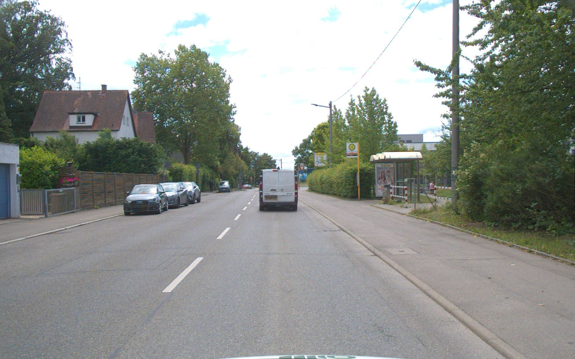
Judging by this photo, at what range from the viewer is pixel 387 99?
3593 cm

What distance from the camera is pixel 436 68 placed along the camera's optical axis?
47.7 ft

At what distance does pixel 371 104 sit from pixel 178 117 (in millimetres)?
48312

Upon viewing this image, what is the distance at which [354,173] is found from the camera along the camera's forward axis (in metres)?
31.6

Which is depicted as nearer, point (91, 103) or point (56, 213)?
point (56, 213)

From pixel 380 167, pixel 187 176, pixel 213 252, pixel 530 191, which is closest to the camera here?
pixel 213 252

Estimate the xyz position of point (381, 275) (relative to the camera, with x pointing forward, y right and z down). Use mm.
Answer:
(7701, 1429, 1504)

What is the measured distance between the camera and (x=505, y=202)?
42.2 feet

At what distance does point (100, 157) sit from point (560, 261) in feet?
132

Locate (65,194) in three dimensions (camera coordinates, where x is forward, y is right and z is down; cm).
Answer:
(2263, -1063, 78)

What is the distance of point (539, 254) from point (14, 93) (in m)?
72.9

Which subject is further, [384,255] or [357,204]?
[357,204]

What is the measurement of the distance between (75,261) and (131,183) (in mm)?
24902

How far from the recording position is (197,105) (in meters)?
77.6

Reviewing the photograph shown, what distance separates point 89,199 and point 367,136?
19763mm

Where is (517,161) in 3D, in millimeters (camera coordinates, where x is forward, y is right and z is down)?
(12612, 5885, -369)

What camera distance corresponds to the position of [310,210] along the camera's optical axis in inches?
935

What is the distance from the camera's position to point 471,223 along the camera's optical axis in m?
14.3

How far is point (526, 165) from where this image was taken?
1241 centimetres

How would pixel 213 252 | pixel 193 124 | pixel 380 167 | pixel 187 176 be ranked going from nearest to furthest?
pixel 213 252
pixel 380 167
pixel 187 176
pixel 193 124

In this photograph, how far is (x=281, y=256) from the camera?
9.55 metres

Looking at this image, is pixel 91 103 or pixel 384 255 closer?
pixel 384 255

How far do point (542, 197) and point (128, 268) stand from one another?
9.97 m
